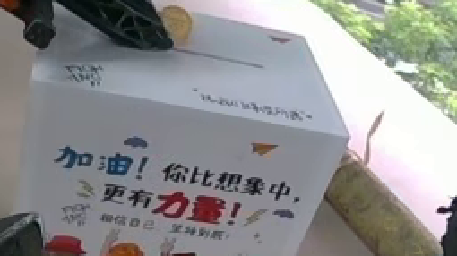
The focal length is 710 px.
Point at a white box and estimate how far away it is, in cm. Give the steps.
Position in the image: (178, 165)
Edge pixels: (25, 145), (328, 181)
Apparent span = sqrt((328 - 25)^2 + (181 - 145)^2) = 305 px
Physical span ≈ 16.6 cm
Distance = focal length * physical span / apparent span = 710 * 16.6 / 305 = 38.6 cm
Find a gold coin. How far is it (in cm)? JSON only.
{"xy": [178, 22], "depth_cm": 41.5}
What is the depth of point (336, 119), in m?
0.39
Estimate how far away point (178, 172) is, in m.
0.38
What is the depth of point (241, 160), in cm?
38.0
